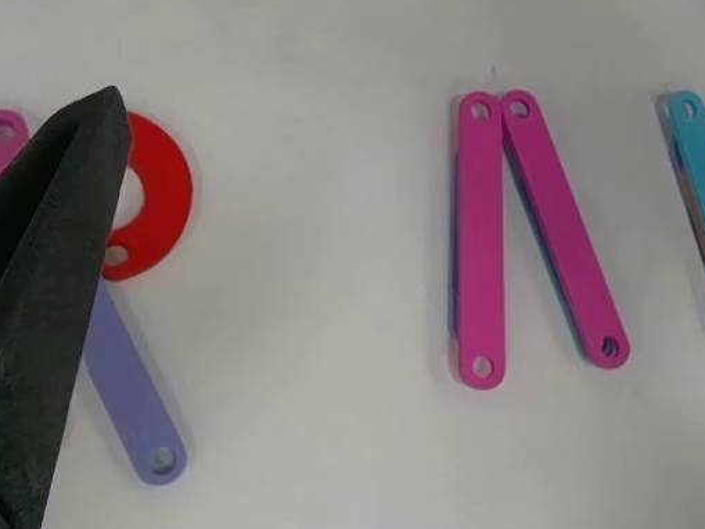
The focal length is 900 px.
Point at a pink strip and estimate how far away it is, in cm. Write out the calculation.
Pixel: (565, 240)
Endpoints: (510, 92), (613, 368)
Size in the image = √((613 − 510)² + (368 − 92)²) = 295 px
True size ≈ 13.0 cm
Distance = focal length × true size ÷ size in the image = 900 × 13.0 ÷ 295 = 39.7 cm
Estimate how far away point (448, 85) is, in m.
0.410
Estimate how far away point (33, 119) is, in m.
0.345
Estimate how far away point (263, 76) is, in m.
0.383
